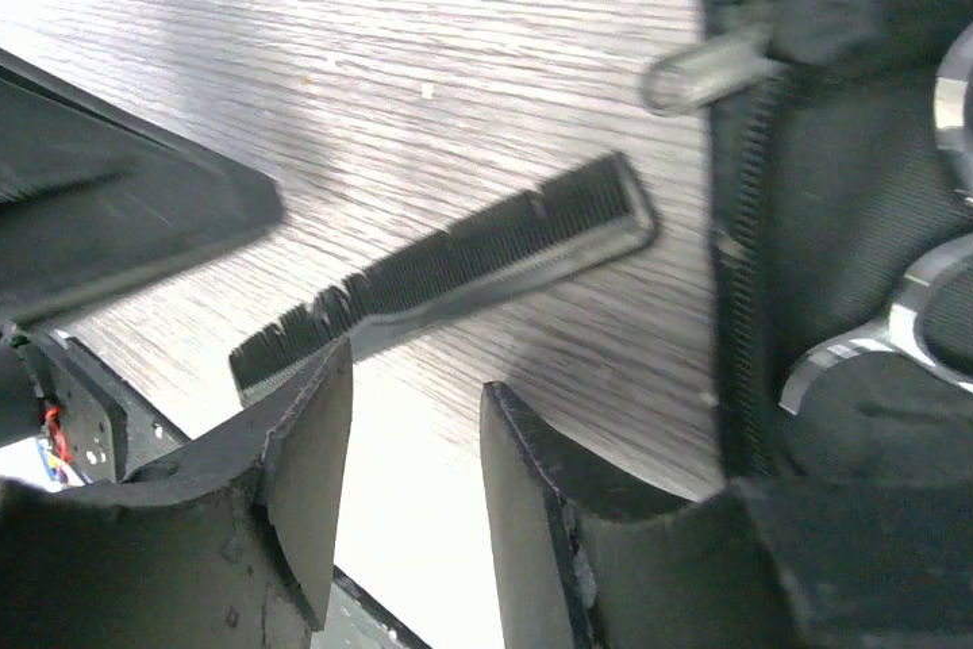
How far away from the fingertips is the black comb located at <549, 233>, in meters? Return JSON.
Answer:
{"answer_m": 0.053}
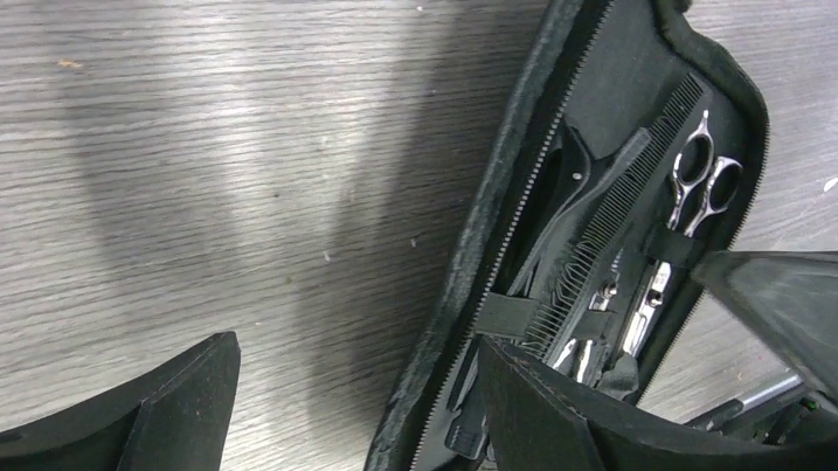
How far away from the fingertips is the scissors located at <714, 164>, in meters? Return JSON.
Answer:
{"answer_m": 0.205}
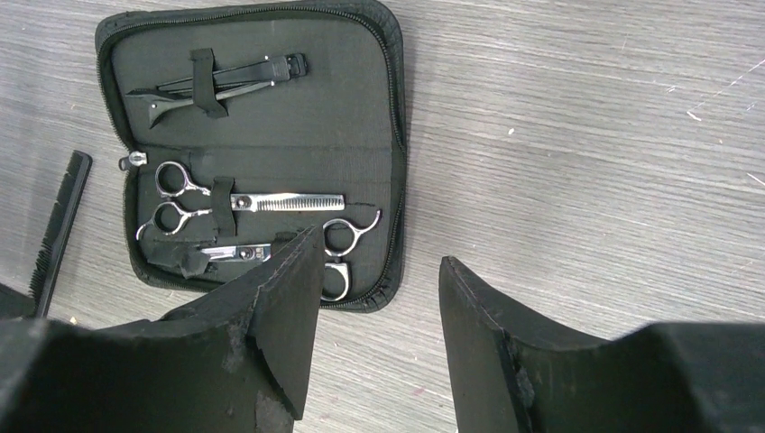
How far away from the fingertips is the scissors located at <288, 202>, in meters? Return JSON.
Answer:
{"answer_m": 0.133}
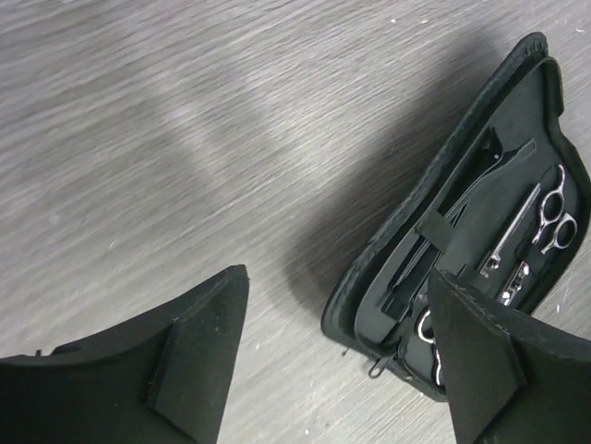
How far away from the fingertips is the scissors located at <423, 337>, in meters? Return JSON.
Answer:
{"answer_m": 0.152}
